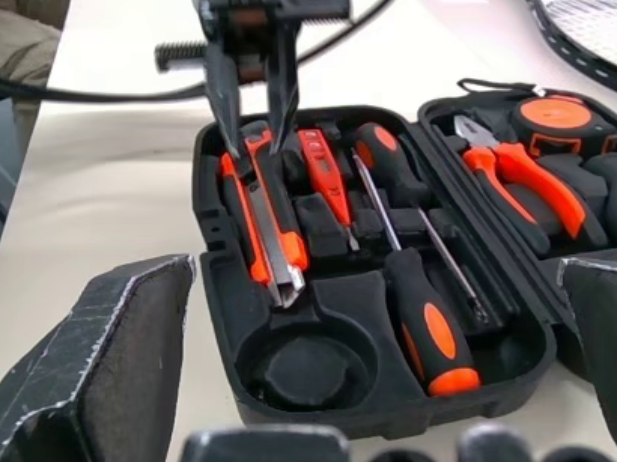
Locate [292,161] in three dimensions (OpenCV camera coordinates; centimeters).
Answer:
(-0.9, -4.3, 37.1)

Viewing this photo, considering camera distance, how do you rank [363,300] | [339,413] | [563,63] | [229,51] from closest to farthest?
1. [339,413]
2. [363,300]
3. [229,51]
4. [563,63]

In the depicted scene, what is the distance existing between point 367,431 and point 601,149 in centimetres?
26.2

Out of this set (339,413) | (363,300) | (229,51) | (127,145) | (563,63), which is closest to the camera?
(339,413)

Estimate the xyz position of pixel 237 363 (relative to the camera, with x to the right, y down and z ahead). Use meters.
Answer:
(-0.029, 0.054, 0.245)

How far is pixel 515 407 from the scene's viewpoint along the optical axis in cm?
23.6

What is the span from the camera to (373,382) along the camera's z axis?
0.772 feet

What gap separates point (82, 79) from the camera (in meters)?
0.514

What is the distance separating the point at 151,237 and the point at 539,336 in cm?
21.6

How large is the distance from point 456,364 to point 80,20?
0.555m

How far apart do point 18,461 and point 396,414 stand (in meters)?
0.182

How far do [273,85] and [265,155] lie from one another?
4.4 cm

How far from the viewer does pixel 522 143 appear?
0.395 metres

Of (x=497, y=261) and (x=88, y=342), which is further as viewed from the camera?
(x=497, y=261)

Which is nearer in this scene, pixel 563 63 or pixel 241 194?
pixel 241 194

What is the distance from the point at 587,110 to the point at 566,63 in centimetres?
18.2

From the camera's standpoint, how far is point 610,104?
1.615ft

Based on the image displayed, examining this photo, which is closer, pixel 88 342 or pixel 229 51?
pixel 88 342

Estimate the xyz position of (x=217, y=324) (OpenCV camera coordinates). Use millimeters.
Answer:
(-39, 40, 257)

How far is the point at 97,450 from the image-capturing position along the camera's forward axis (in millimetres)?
62

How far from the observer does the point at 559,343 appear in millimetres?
259

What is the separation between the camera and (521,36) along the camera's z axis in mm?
611

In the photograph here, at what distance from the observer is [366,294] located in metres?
0.276
